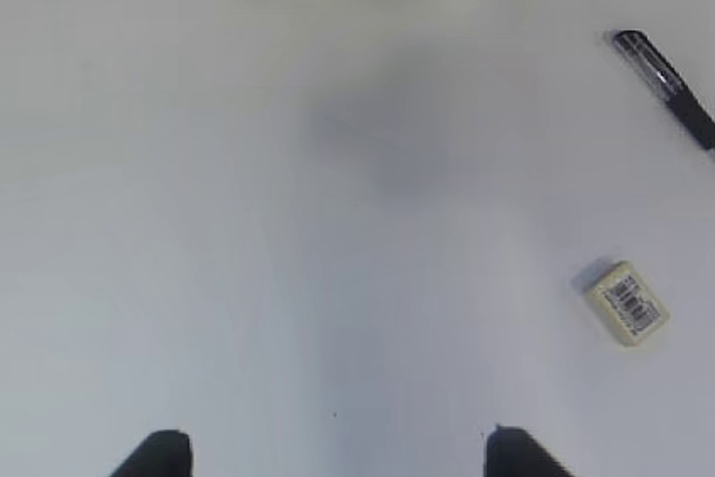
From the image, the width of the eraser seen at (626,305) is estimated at 0.034 m.
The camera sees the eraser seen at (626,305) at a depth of 0.363 m.
